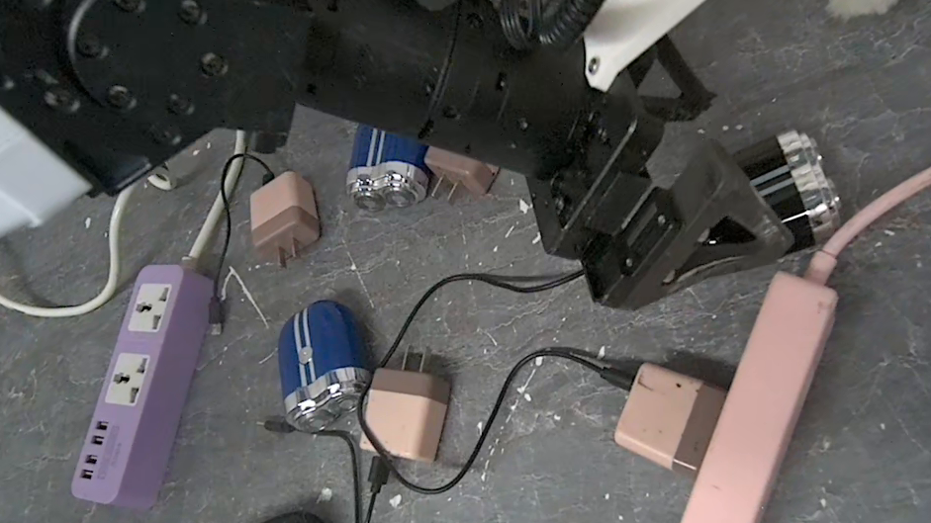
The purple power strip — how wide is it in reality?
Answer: 5.7cm.
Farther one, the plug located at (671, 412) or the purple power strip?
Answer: The purple power strip.
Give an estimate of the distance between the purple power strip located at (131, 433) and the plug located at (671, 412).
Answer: 36.0cm.
